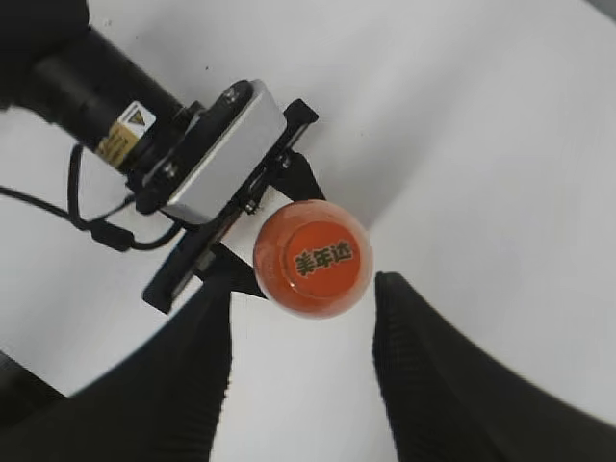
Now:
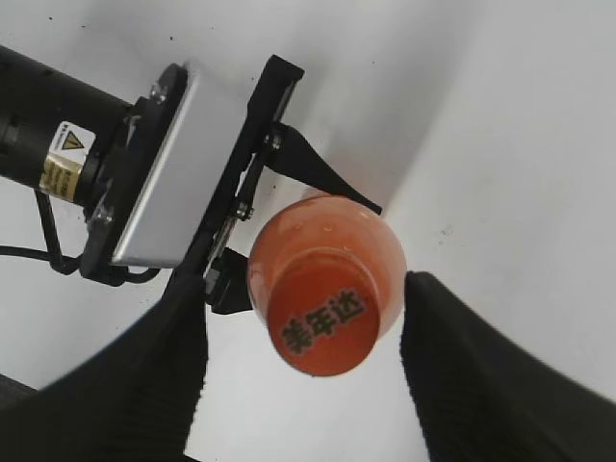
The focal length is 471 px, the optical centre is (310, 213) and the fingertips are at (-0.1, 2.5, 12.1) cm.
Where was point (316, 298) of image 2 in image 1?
[322, 242]
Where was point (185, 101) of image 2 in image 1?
[249, 106]
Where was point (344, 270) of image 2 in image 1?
[343, 228]
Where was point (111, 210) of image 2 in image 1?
[175, 167]
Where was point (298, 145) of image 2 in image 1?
[303, 168]
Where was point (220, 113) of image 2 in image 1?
[268, 120]
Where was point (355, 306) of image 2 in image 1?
[346, 253]
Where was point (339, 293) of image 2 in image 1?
[338, 241]
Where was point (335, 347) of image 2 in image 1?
[329, 277]
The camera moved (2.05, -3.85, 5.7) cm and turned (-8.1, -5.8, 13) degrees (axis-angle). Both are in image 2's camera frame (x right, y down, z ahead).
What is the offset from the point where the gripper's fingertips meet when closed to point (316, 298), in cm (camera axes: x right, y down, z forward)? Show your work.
Same point in image 1: (322, 242)
Lens distortion: small
With the camera's turn undone = (322, 242) rotated by (8.1, 5.8, -13) degrees = (368, 167)
Disparity in y = 167 - 298 = -131 px
Pixels from centre = 167 - 213 = -46 px
Depth = (focal length × move down - pixels from centre × move ahead) / disparity = (471 × (-3.85) - (-46) × 5.7) / (-131) = (-1813.35 - (-262.2)) / (-131) = -1551.15 / (-131) = 11.8 cm
Right of the camera = (x - centre x) × depth / focal length = (316 - 310) × 11.8 / 471 = 0.2 cm
Down from the camera = (y - centre y) × depth / focal length = (298 - 213) × 11.8 / 471 = 2.1 cm
Offset = (right, down, depth) - fingertips = (0.2, 2.1, 11.8) - (-0.1, 2.5, 12.1) = (0.3, -0.4, -0.3) cm
Between the fingers? yes
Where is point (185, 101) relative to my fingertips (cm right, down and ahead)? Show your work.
Same point in image 1: (249, 106)
Lens distortion: small
With the camera's turn undone = (249, 106) rotated by (8.1, 5.8, -13) degrees = (264, 47)
Disparity in x = 264 - 185 = 79 px
Pixels from centre = 264 - 310 = -46 px
Depth = (focal length × move right - pixels from centre × move ahead) / disparity = (471 × 2.05 - (-46) × 5.7) / 79 = (965.55 - (-262.2)) / 79 = 1227.75 / 79 = 15.5 cm
Right of the camera = (x - centre x) × depth / focal length = (185 - 310) × 15.5 / 471 = -4.1 cm
Down from the camera = (y - centre y) × depth / focal length = (101 - 213) × 15.5 / 471 = -3.7 cm
Offset = (right, down, depth) - fingertips = (-4.1, -3.7, 15.5) - (-0.1, 2.5, 12.1) = (-4.0, -6.2, 3.4) cm
Between the fingers? no
